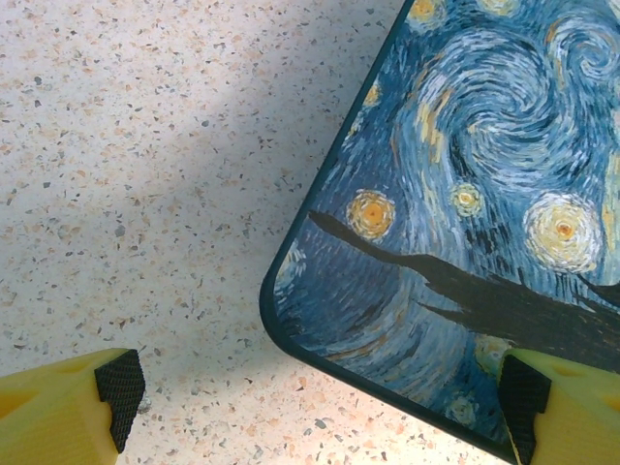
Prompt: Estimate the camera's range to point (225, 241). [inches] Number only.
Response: 6.6

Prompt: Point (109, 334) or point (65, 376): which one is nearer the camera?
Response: point (65, 376)

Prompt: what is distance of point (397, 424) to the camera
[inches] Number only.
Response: 6.2

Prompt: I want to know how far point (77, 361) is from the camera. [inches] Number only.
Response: 3.2

